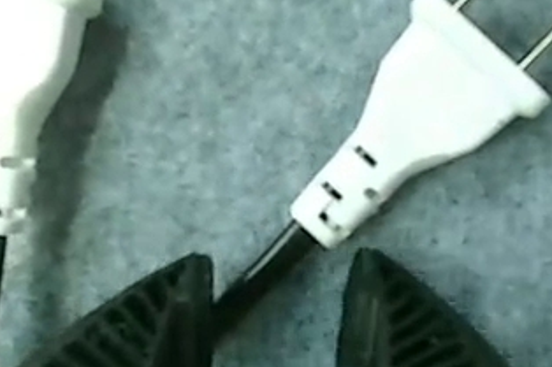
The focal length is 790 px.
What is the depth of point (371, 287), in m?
0.113
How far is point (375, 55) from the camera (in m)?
0.130
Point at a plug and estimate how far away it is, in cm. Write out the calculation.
Location: (447, 90)
Opposite edges: (399, 37), (471, 149)
Size in pixels = sqrt((471 - 399)^2 + (149 - 37)^2) = 133 px
Physical size: about 2.1 cm
Distance from the camera = focal length * physical size / size in pixels = 790 * 2.1 / 133 = 12.5 cm
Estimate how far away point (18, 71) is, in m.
0.124
